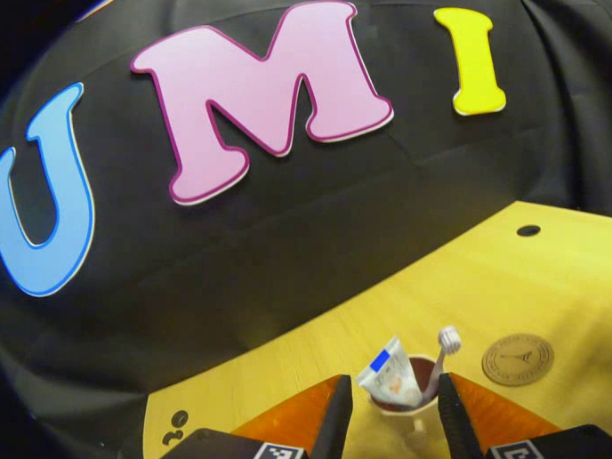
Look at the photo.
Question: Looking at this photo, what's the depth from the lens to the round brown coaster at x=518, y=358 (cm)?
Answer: 23.3 cm, roughly.

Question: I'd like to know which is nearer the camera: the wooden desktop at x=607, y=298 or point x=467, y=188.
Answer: The wooden desktop at x=607, y=298 is in front.

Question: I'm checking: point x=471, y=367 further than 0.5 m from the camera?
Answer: nope

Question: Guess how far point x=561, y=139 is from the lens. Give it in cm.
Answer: Looks like 54.4 cm.

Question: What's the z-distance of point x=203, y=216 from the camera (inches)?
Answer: 16.3 in from the camera.

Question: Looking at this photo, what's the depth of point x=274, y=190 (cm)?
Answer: The depth is 43.5 cm.

